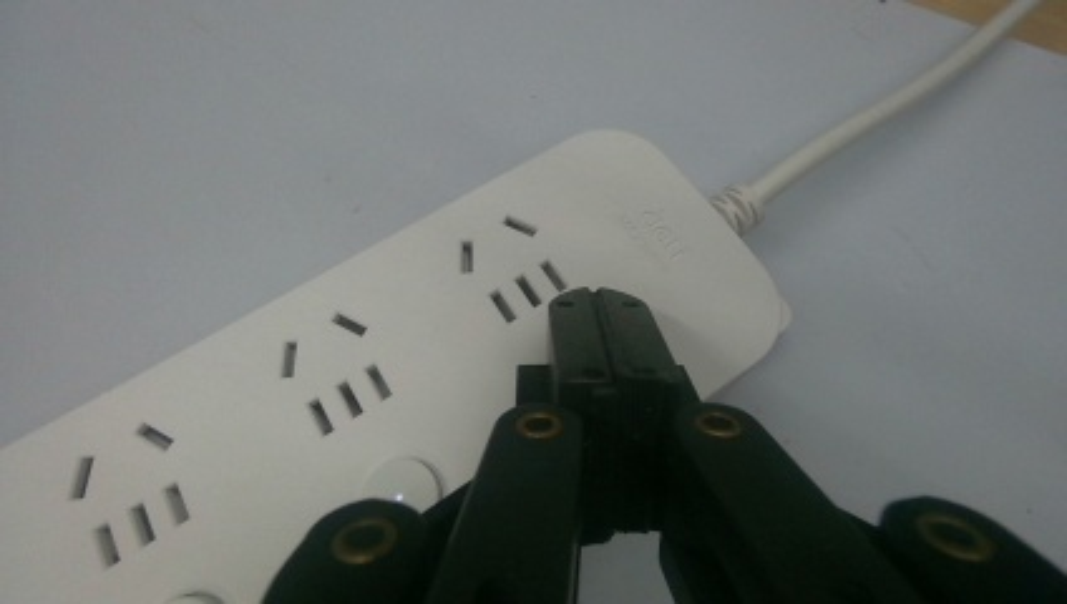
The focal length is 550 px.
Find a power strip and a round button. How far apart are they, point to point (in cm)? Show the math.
Power strip: at (328, 408), depth: about 10.7 cm
Round button: at (406, 481), depth: about 10.1 cm
Offset across the image: about 2.1 cm
Depth offset = 10.7 - 10.1 = 0.6 cm
Distance = sqrt(offset across the image^2 + depth offset^2) = sqrt(2.1^2 + 0.6^2) = 2.2 cm
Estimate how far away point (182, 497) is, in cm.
10.1
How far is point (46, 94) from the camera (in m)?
0.178
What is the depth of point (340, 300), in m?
0.115
